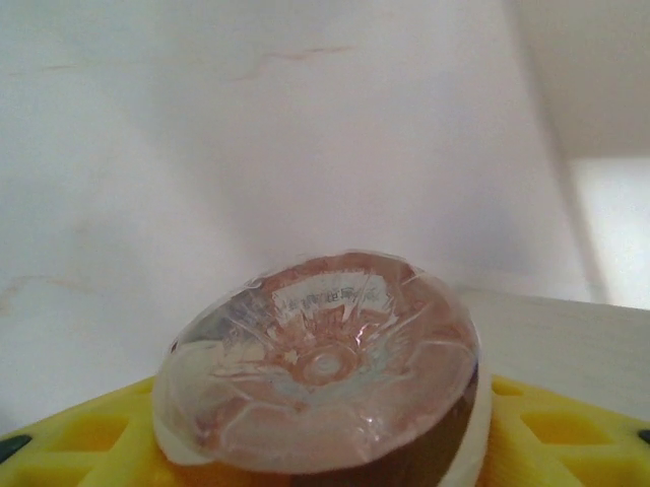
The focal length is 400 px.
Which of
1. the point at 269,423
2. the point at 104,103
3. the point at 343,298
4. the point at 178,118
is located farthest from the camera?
the point at 178,118

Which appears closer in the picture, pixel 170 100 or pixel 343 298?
pixel 343 298

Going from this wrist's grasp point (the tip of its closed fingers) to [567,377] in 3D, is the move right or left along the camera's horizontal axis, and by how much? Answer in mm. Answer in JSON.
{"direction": "right", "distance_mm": 154}

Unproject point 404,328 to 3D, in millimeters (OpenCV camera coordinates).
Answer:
(16, 17, 81)

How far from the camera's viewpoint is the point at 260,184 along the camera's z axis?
0.26m

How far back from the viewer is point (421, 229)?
1.167ft

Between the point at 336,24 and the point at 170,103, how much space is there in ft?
0.45

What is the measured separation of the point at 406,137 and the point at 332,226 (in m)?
0.11

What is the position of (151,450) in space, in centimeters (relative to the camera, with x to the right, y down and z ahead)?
(-2.7, 3.2, 6.1)

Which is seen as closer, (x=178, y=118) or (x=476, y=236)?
(x=178, y=118)

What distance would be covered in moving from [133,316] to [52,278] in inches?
1.73

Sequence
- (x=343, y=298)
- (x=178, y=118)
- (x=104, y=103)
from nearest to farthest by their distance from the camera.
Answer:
(x=343, y=298), (x=104, y=103), (x=178, y=118)

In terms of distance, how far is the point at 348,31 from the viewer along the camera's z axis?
0.949 feet

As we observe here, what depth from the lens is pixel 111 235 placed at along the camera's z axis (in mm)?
209

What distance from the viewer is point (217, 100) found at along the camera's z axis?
23.6cm

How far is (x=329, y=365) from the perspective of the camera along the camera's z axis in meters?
0.08

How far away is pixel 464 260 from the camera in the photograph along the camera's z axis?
1.304 feet

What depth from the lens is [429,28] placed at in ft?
1.12

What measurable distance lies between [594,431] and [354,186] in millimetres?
253

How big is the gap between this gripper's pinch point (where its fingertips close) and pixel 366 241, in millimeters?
228

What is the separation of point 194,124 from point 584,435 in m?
0.23

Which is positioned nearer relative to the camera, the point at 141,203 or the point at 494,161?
the point at 141,203

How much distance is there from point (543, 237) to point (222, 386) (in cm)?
51.8

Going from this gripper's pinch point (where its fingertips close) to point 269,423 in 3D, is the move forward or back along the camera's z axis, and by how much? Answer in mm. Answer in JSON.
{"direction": "back", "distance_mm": 31}

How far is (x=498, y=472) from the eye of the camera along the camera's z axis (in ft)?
0.21

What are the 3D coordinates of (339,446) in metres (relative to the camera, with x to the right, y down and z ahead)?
(0.002, 0.030, 0.058)

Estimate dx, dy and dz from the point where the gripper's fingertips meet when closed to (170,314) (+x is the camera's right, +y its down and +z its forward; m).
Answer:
(-0.092, 0.006, 0.137)
